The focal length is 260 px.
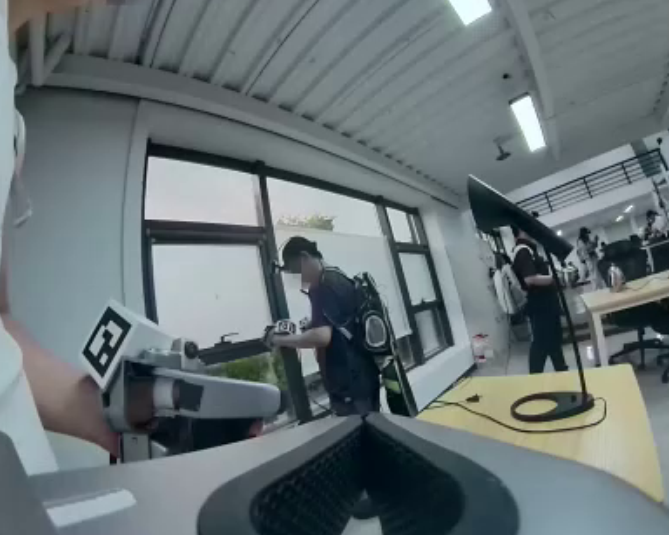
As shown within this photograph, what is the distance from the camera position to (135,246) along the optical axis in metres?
1.214

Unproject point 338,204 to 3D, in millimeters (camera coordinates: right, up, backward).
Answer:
(42, 697, -2895)

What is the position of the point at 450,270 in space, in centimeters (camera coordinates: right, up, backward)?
(163.5, -3.5, -349.9)

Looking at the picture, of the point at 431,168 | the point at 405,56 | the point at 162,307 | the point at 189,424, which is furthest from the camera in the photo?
the point at 431,168

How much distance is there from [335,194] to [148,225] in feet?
6.250

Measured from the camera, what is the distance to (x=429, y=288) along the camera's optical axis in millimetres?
3567

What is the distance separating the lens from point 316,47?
1559mm

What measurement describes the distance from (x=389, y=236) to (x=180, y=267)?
7.864 feet

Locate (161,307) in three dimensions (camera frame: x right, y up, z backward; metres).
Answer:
(-1.061, -0.227, -1.466)

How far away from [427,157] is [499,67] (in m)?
1.471

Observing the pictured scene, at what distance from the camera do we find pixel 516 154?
3.220 meters

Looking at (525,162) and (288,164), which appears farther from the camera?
(525,162)

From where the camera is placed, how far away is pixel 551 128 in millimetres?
2327

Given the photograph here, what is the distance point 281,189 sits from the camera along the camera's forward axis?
2401mm

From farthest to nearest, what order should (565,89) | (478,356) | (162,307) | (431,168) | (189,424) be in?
(431,168) > (478,356) > (565,89) > (162,307) > (189,424)

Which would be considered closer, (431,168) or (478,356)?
(478,356)

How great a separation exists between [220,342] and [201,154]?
1442mm

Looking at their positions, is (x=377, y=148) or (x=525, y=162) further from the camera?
(x=525, y=162)

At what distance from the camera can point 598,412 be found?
364mm

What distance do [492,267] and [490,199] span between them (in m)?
3.492

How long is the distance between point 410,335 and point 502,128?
277.7cm

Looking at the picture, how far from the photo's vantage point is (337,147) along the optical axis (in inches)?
96.00

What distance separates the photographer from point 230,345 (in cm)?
166.7
